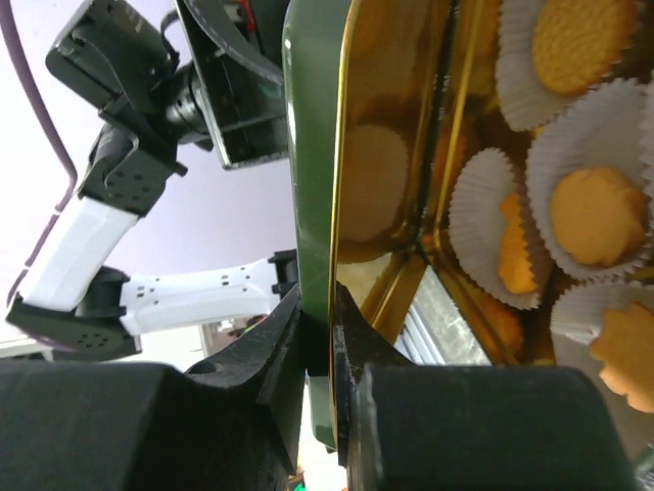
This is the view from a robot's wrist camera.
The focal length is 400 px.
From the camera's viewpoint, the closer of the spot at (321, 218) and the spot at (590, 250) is the spot at (321, 218).
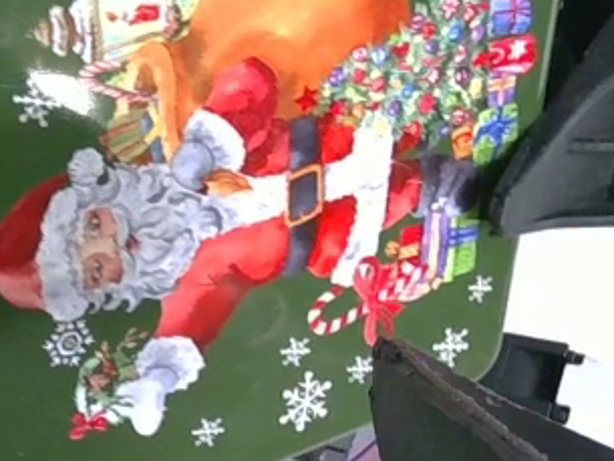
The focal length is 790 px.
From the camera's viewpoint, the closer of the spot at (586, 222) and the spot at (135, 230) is the spot at (135, 230).
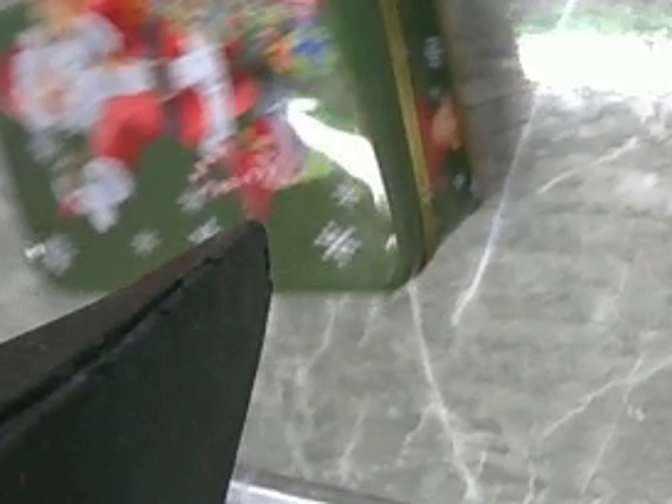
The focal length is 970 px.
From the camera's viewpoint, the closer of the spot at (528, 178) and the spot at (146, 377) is the spot at (146, 377).
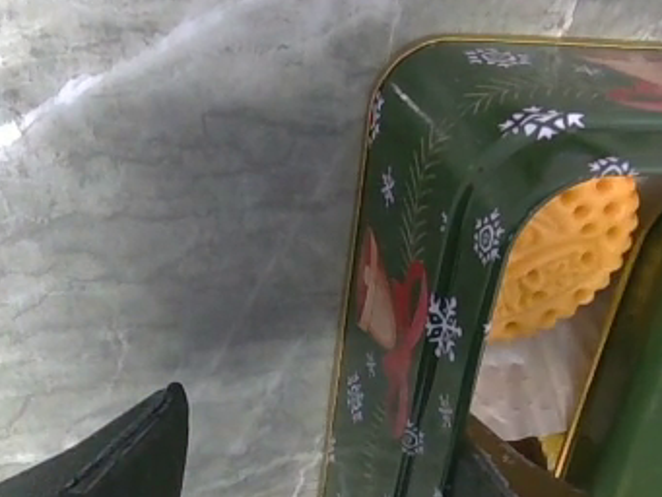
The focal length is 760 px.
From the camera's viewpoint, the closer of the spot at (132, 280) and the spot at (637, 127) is the spot at (637, 127).
